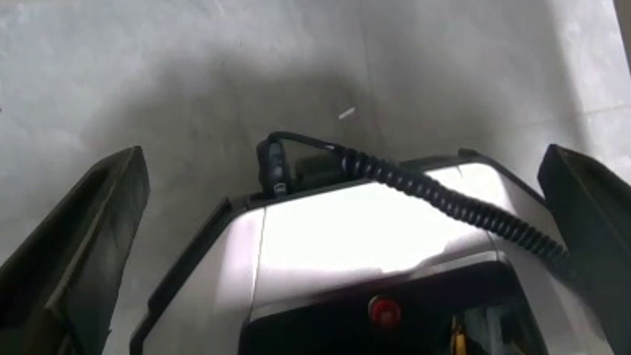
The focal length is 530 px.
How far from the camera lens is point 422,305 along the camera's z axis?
0.489m

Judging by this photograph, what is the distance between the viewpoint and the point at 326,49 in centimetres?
67.9

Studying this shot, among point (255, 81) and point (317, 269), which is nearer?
point (317, 269)

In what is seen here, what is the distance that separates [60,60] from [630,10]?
0.663 metres

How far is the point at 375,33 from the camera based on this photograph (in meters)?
0.689

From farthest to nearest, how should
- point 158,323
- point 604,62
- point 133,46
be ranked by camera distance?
1. point 604,62
2. point 133,46
3. point 158,323

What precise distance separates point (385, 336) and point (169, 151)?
349 mm

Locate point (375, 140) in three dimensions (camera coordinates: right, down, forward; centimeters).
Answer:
(7.7, -4.9, 70.9)

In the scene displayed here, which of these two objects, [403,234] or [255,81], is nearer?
[403,234]

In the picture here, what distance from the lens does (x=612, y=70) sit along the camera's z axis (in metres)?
0.765

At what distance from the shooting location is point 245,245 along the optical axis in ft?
1.472

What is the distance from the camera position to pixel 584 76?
2.486ft

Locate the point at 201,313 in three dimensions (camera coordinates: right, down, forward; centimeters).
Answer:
(-10.0, 11.8, 45.2)

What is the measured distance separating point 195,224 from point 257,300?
245 millimetres

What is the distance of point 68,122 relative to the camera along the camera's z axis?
0.627 m

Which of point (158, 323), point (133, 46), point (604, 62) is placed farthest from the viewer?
point (604, 62)

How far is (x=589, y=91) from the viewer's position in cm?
76.2

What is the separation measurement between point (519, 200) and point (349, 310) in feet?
0.616

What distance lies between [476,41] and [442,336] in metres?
0.402

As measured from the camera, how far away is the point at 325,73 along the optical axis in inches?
26.90

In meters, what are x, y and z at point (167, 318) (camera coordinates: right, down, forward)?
(-0.129, 0.122, 0.452)

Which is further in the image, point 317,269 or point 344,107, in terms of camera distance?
point 344,107

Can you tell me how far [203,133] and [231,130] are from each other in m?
0.035
